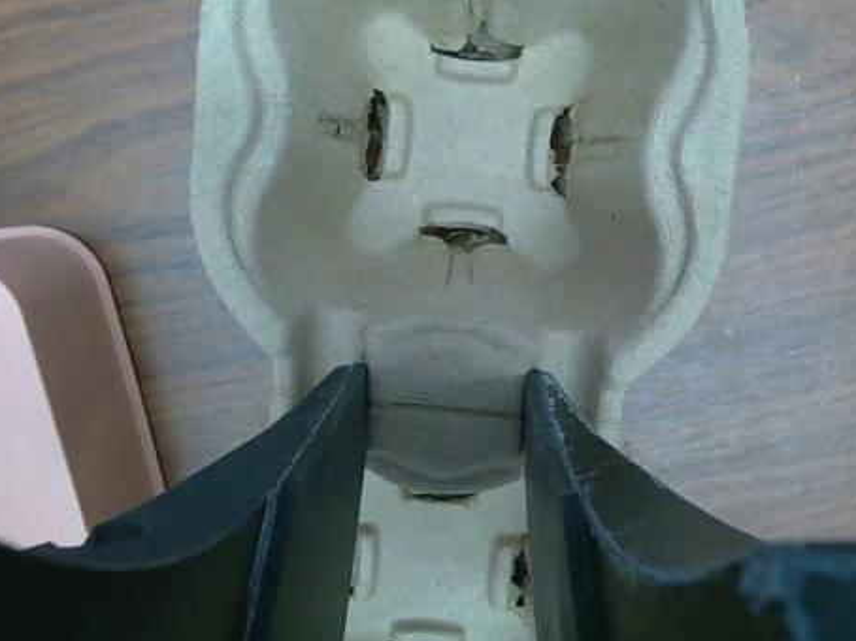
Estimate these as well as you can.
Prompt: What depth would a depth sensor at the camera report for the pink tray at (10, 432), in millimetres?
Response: Approximately 213 millimetres.

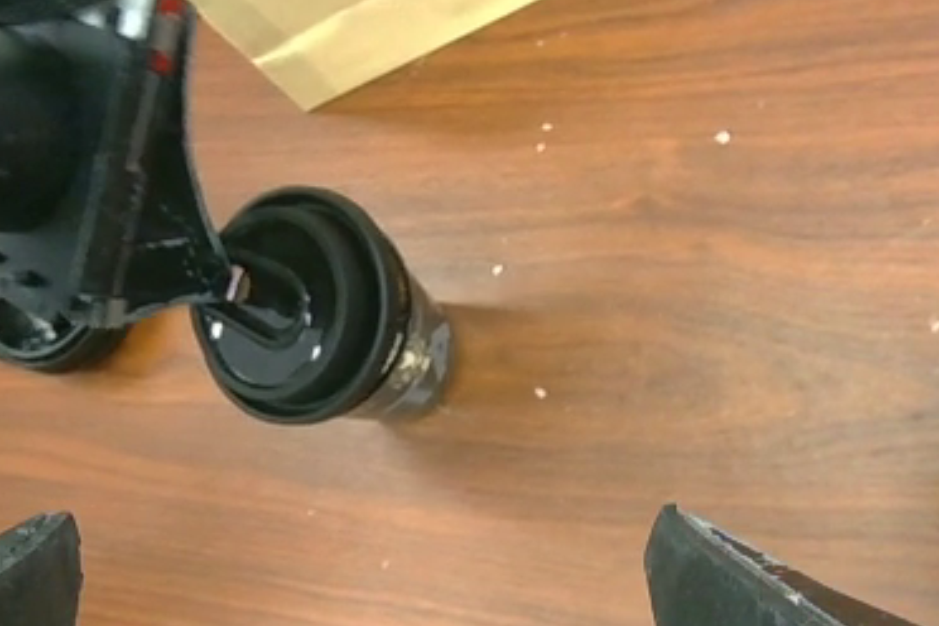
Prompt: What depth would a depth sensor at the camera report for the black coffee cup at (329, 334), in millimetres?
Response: Approximately 358 millimetres.

